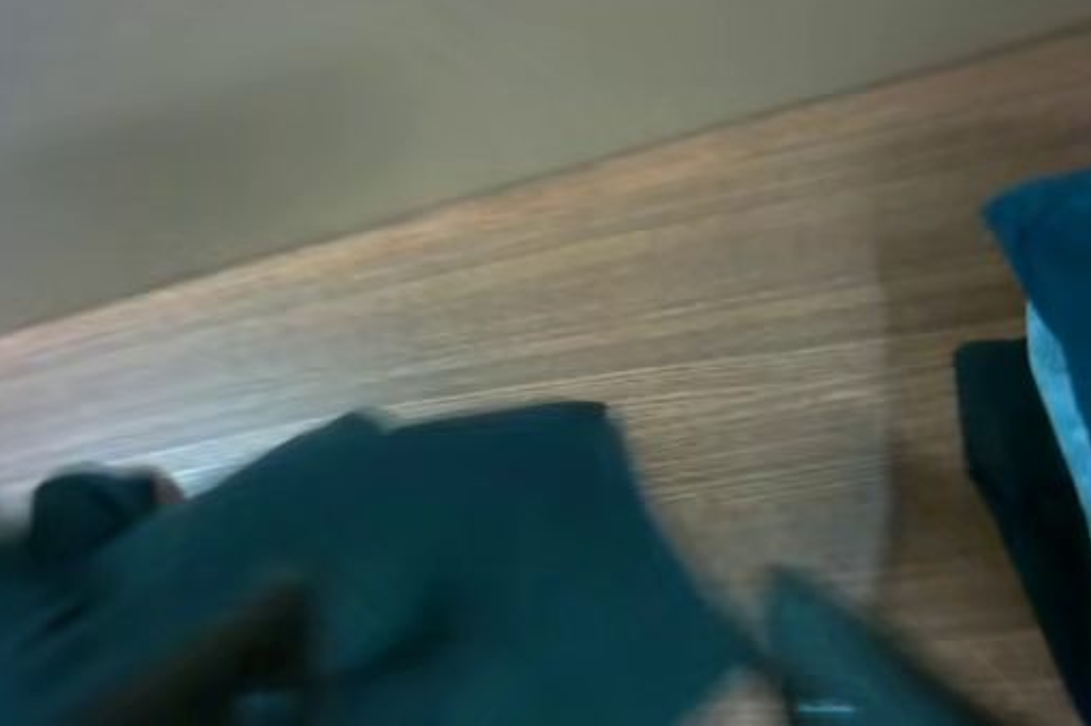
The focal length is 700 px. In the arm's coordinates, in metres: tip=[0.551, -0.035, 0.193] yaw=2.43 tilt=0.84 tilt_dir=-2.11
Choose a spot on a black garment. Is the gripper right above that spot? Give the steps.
Black garment: pixel (1017, 466)
Where the gripper would land: (646, 615)
Error right in the image ≈ 0.141 m
Error up in the image ≈ 0.051 m
Image right, in the arm's axes = (cos(yaw), sin(yaw)) = (cos(2.43), sin(2.43)) = (-0.757, 0.653)
Image up, in the arm's axes = (-sin(yaw), cos(yaw)) = (-0.653, -0.757)
Move = error right · image right + error up · image up = 0.141 · (-0.757, 0.653) + 0.051 · (-0.653, -0.757) = (-0.140, 0.053) m
Target = tip + move = (0.551, -0.035) + (-0.140, 0.053) = (0.411, 0.018) m
Distance to move = √((-0.140)² + 0.053²) = 0.150 m
Lined up (within 0.02 m)? 0.150 ≥ 0.02, so no
